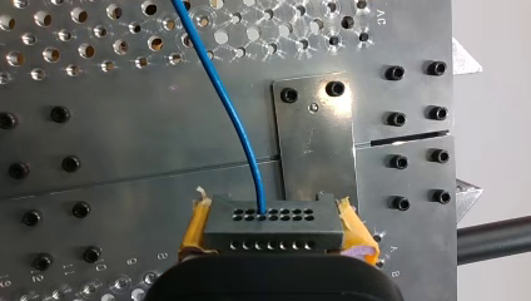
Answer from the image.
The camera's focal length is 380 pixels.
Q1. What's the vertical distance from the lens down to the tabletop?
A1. 243 mm

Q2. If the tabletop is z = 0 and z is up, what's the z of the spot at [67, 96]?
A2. 0 mm

